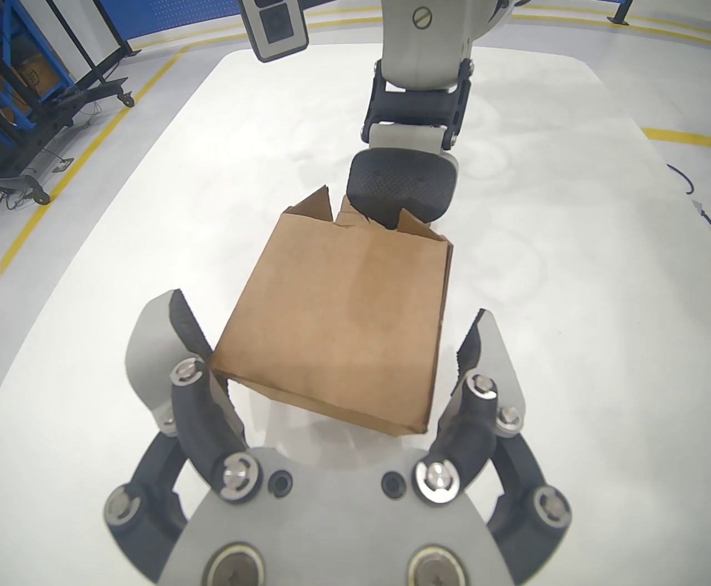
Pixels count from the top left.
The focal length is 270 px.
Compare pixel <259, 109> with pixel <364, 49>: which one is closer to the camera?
pixel <259, 109>
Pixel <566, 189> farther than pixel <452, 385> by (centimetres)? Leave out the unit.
7.3
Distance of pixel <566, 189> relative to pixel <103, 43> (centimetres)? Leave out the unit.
386.1
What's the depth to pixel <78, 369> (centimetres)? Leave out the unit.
18.5
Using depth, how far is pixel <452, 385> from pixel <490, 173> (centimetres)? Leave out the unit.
21.1
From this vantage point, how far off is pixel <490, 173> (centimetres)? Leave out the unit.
25.2
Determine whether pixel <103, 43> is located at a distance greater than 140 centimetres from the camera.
Yes.
